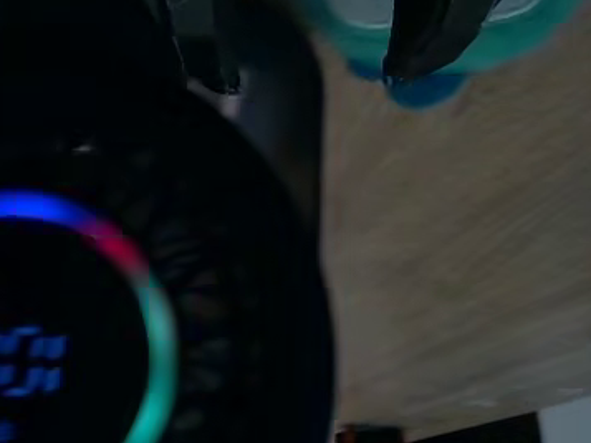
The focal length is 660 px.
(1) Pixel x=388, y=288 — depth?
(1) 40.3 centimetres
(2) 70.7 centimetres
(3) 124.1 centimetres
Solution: 1
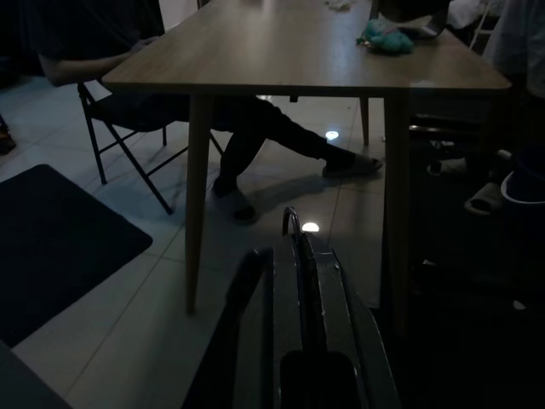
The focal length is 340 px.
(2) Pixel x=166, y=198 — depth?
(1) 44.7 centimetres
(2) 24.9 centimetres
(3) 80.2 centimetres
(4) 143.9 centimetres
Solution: 4
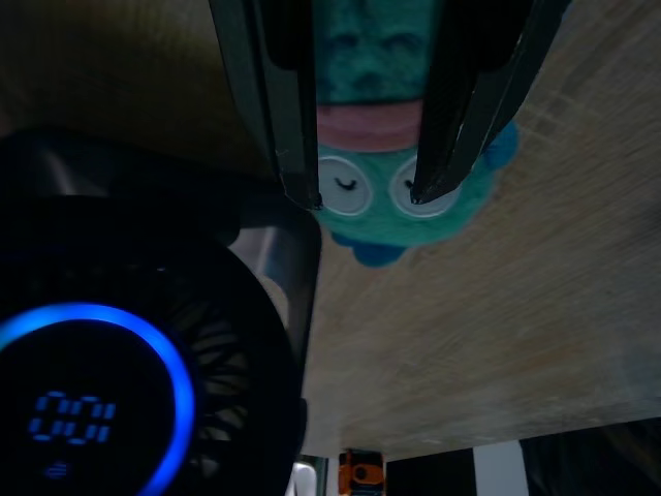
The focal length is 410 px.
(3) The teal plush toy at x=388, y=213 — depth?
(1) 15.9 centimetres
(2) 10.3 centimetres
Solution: 1
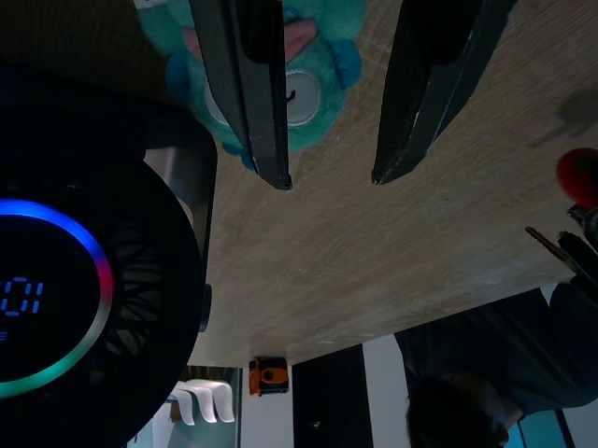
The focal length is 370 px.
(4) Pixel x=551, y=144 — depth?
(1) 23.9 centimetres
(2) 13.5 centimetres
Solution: 1
